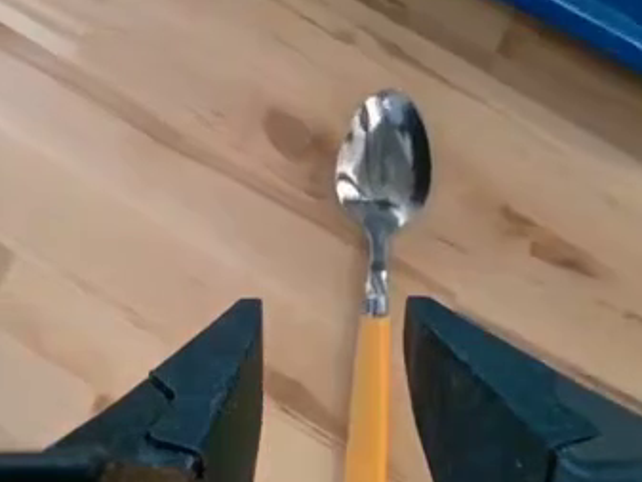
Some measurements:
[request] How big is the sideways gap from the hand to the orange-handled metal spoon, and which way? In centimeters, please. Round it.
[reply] right 3
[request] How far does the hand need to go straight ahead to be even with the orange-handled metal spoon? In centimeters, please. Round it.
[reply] 16
